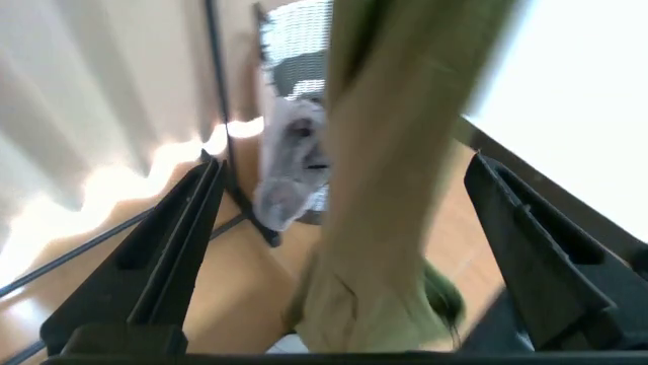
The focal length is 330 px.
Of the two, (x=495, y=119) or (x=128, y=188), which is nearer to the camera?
(x=128, y=188)

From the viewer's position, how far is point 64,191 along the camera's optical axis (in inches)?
31.75

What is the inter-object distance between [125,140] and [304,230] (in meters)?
0.517

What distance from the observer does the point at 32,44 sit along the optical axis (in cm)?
56.0

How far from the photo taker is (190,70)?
782 millimetres

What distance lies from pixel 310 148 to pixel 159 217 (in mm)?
405

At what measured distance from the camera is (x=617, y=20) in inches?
31.25

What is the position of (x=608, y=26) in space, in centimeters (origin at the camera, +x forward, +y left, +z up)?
(80.8, -70.7, 38.8)

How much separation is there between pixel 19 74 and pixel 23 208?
1.119 feet

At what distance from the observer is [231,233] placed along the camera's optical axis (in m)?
0.918

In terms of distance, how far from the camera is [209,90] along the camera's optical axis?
861 millimetres

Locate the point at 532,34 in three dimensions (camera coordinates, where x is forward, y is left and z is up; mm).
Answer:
(940, -606, 429)

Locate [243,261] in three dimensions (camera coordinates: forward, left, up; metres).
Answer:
(0.878, 0.208, -0.206)

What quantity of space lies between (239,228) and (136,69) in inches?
18.34

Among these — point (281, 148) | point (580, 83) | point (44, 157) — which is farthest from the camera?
point (580, 83)

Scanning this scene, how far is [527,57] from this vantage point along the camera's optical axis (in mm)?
969

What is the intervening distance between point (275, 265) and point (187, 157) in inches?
16.50

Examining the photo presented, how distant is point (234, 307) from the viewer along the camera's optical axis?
0.809 m

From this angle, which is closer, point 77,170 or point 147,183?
point 77,170

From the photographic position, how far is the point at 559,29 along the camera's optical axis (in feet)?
2.913

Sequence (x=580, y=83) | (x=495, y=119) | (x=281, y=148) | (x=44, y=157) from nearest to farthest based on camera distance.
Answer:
(x=281, y=148)
(x=44, y=157)
(x=580, y=83)
(x=495, y=119)

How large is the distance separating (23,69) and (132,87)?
17.9 cm

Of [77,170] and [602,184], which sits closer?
[77,170]
